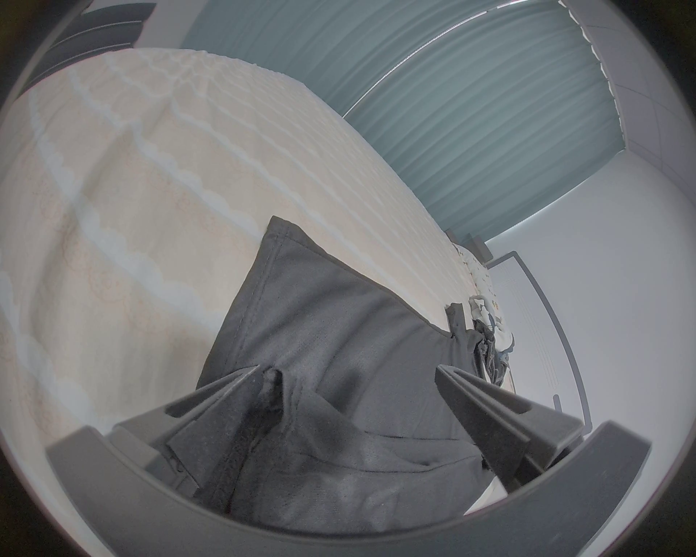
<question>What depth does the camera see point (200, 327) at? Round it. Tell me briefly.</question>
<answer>The depth is 9 centimetres.</answer>
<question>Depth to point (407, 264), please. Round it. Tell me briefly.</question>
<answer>Its depth is about 36 centimetres.</answer>
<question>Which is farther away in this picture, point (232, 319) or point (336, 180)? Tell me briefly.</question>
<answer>Probably point (336, 180).</answer>
